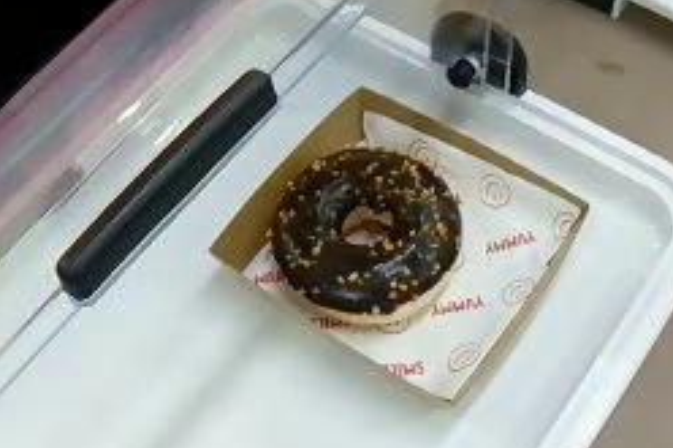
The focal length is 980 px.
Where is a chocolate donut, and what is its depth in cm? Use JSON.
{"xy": [373, 194], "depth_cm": 48.9}
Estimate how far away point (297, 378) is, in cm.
47.0
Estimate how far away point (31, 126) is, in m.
0.34
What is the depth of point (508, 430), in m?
0.44
